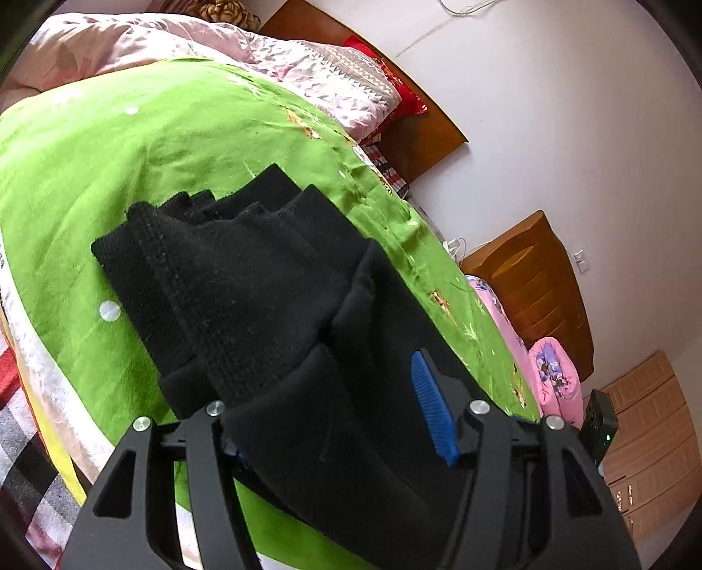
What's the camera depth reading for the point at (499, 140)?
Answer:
1.24 m.
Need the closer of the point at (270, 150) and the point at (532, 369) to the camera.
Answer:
The point at (270, 150).
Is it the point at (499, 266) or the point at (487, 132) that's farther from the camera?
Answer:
The point at (499, 266).
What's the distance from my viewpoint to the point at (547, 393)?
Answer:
1.27 m.
